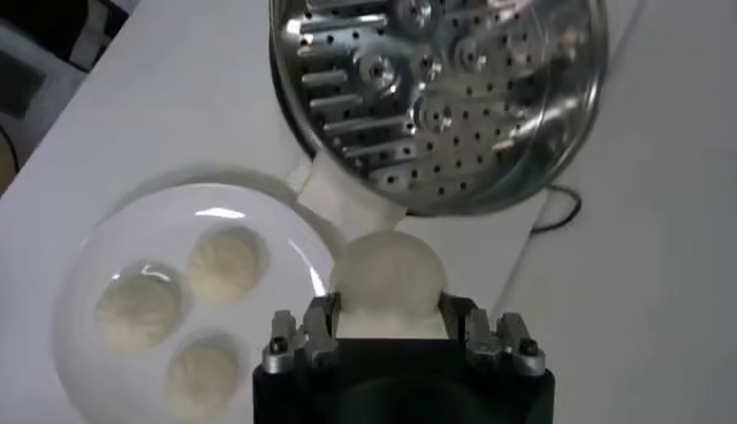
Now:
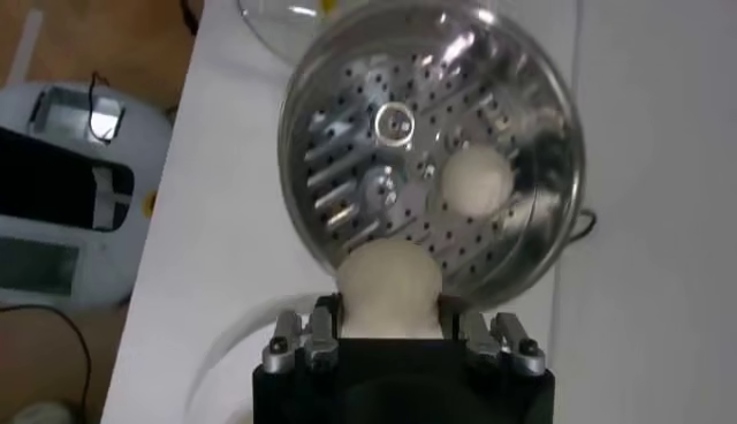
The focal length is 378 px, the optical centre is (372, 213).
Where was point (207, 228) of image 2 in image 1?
[181, 64]
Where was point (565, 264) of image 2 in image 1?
[530, 250]
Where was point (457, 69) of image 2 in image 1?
out of view
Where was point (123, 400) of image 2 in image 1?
[21, 203]
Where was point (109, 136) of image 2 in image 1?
out of view
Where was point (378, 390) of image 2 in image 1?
on the gripper
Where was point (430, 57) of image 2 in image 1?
out of view
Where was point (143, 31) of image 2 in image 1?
out of view
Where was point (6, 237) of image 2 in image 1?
out of view
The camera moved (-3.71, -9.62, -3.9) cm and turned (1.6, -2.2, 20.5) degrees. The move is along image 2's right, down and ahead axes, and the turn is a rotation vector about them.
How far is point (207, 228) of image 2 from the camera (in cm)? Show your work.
Same point in image 1: (181, 64)
Lens distortion: small
Without the rotation = (181, 64) rotated by (-1.6, 2.2, -20.5) degrees = (163, 150)
Shift in y = 150 - 228 = -78 px
Pixels from centre = 150 - 213 = -63 px
Depth = (focal length · move down - pixels from centre · move ahead) / shift = (378 · (-9.62) - (-63) · (-3.9)) / (-78) = (-3636.36 - 245.7) / (-78) = -3882.06 / (-78) = 49.8 cm
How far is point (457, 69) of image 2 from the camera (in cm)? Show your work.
Same point in image 1: out of view, so can't triangulate
Depth ≈ 42.7 cm
